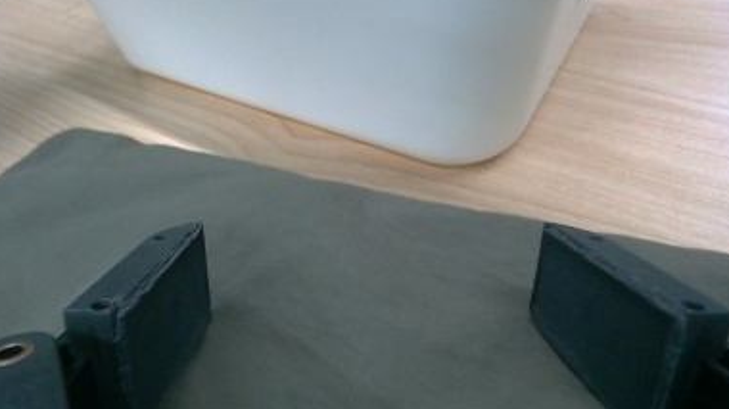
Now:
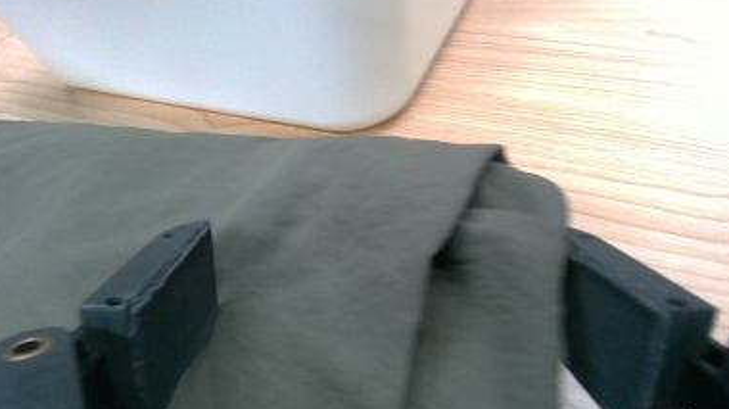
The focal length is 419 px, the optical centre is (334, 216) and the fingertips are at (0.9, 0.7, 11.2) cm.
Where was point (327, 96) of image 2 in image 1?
[427, 125]
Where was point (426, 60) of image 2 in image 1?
[538, 99]
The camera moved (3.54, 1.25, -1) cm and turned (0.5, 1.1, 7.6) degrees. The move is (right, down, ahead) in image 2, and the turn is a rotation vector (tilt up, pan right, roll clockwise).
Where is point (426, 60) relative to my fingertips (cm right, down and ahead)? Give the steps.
Match in image 1: (538, 99)
Lens distortion: small
Corrected for the turn = (538, 99) rotated by (-0.5, -1.1, -7.6) degrees = (511, 79)
Shift in x = 511 - 426 = 85 px
Pixels from centre = 511 - 334 = 177 px
Depth = (focal length * move right - pixels from centre * move ahead) / shift = (419 * 3.54 - 177 * (-1)) / 85 = (1483.26 - (-177)) / 85 = 1660.26 / 85 = 19.5 cm
Right of the camera = (x - centre x) * depth / focal length = (426 - 334) * 19.5 / 419 = 4.3 cm
Down from the camera = (y - centre y) * depth / focal length = (60 - 216) * 19.5 / 419 = -7.3 cm
Offset = (right, down, depth) - fingertips = (4.3, -7.3, 19.5) - (0.9, 0.7, 11.2) = (3.4, -8.0, 8.3) cm
Between the fingers? no
